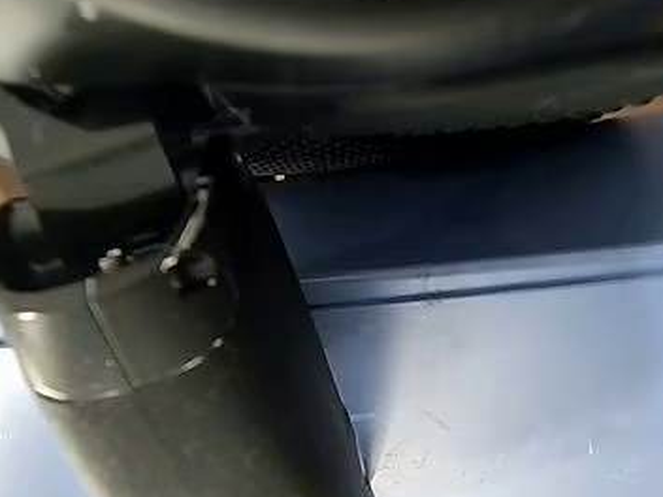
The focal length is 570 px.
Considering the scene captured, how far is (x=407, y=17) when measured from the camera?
5.4 cm

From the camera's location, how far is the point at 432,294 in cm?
8.7

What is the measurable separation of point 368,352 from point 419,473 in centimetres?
3.2

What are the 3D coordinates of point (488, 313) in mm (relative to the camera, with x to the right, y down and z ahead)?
(25, 10, 90)

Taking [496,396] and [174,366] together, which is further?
[496,396]

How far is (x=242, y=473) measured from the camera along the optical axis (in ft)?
0.20

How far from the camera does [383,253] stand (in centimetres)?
8.8

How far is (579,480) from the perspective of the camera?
0.11 m

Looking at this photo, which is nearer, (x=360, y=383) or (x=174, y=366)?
(x=174, y=366)

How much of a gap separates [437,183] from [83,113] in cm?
6.1

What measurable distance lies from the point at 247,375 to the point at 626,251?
0.200ft

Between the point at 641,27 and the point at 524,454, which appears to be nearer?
the point at 641,27

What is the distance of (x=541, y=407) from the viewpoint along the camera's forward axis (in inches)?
3.93

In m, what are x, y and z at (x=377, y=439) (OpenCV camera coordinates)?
(0.008, 0.035, 0.100)

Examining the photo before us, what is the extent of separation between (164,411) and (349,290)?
3.6cm

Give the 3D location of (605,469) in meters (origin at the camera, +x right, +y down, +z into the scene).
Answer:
(0.055, 0.044, 0.109)

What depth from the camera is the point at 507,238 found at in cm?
8.9

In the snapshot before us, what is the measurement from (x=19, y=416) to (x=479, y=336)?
80mm

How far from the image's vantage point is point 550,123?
0.11 metres

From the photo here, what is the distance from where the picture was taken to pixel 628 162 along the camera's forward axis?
103 millimetres

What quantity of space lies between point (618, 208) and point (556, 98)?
0.04 metres
